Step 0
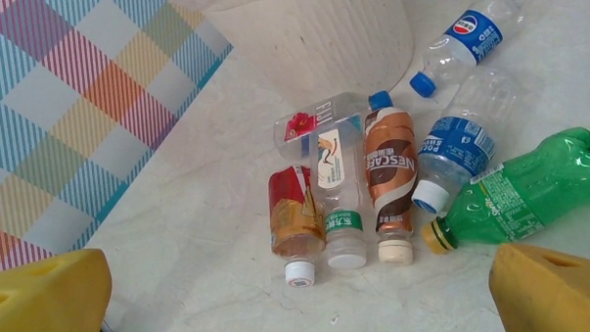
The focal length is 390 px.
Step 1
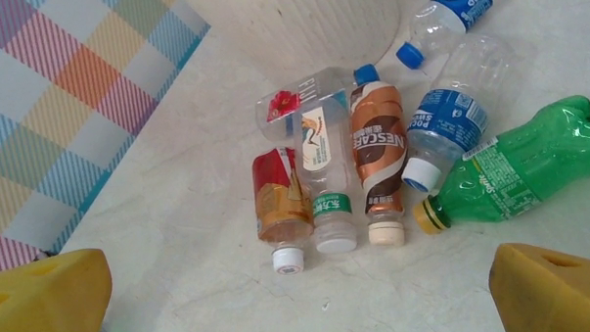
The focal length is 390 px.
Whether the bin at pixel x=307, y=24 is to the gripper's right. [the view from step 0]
yes
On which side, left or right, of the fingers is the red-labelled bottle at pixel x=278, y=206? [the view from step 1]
left
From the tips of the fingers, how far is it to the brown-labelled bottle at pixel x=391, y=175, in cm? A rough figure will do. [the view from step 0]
31 centimeters
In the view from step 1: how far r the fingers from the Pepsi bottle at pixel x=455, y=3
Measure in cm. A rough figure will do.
41 centimeters
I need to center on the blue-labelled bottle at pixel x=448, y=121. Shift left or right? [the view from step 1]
right
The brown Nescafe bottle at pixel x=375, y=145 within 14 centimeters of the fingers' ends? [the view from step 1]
no
